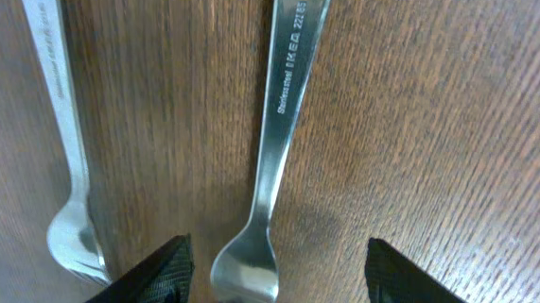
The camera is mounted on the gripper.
fingertips to the metal utensil at pixel (244, 277) ... 3.0 centimetres
